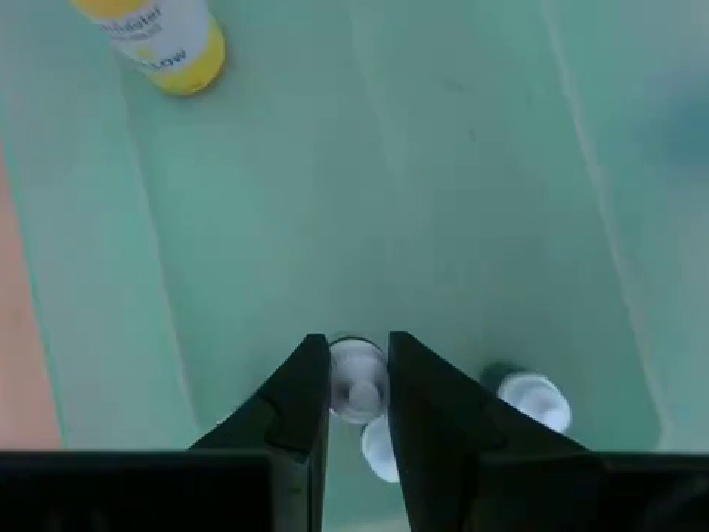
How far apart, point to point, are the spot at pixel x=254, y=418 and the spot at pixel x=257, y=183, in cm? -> 13.7
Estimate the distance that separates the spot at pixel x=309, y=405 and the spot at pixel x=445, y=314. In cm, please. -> 12.0
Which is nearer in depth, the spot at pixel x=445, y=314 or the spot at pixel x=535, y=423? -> spot at pixel x=535, y=423
